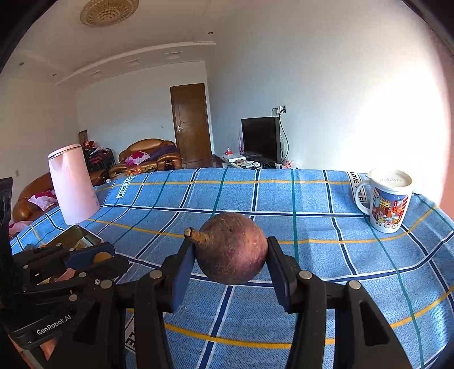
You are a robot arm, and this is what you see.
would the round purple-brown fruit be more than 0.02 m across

yes

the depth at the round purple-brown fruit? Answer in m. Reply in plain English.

The round purple-brown fruit is at a depth of 0.093 m.

